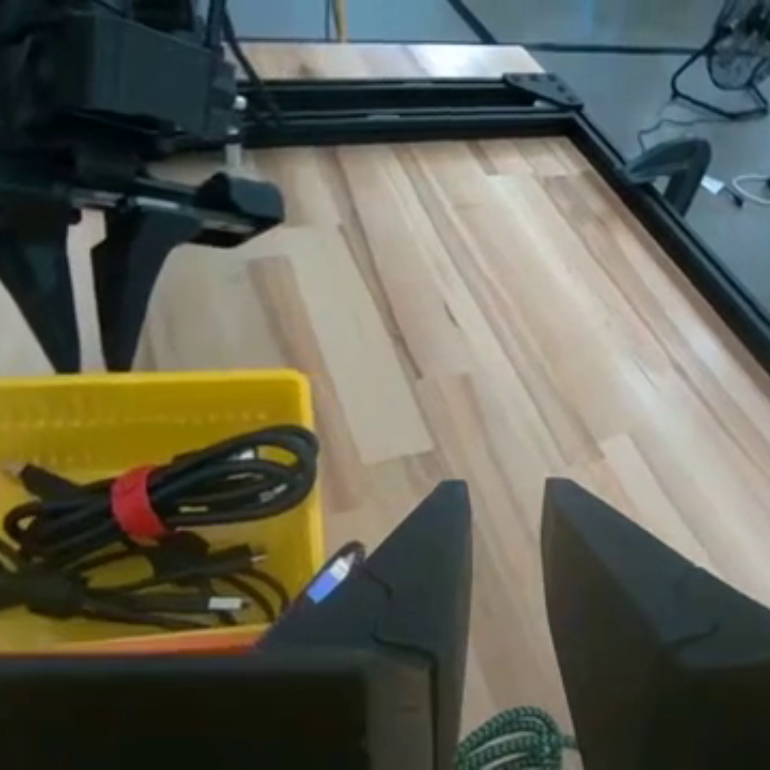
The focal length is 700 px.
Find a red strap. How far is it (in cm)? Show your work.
Pixel: (131, 501)
Opposite edges: (129, 471), (143, 538)
Size in pixels = sqrt((143 - 129)**2 + (538 - 471)**2) = 68 px
Actual size ~ 2.6 cm
Distance from the camera = focal length * actual size / size in pixels = 700 * 2.6 / 68 = 26.8 cm
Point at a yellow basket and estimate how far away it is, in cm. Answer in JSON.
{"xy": [93, 424], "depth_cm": 30.4}
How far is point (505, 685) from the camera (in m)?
0.308
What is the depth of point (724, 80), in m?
2.927
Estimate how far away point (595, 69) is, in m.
2.930
